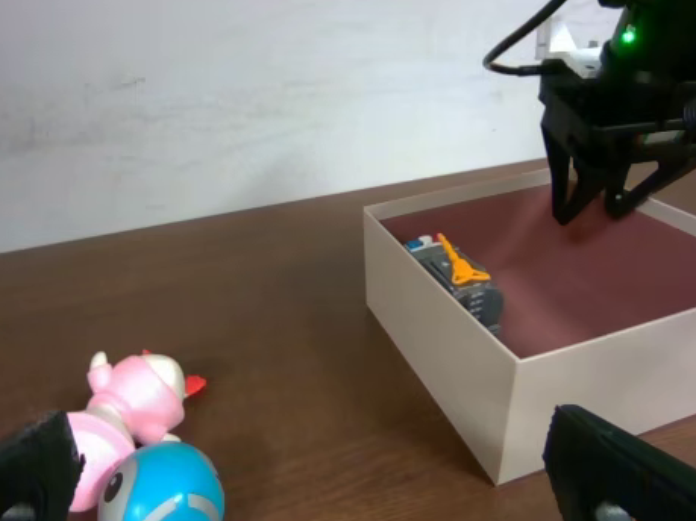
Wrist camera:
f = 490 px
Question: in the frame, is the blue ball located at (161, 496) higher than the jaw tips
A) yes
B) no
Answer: B) no

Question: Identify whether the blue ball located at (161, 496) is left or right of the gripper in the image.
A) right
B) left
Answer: B) left

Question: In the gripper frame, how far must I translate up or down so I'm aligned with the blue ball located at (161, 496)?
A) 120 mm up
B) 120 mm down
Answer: B) 120 mm down

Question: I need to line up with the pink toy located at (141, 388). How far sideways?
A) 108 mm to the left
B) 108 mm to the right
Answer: A) 108 mm to the left

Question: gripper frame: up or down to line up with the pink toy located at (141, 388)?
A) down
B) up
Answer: A) down

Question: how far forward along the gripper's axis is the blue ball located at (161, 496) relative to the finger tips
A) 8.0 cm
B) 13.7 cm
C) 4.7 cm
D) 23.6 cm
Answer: A) 8.0 cm

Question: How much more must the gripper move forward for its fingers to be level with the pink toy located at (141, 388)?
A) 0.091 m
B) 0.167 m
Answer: B) 0.167 m

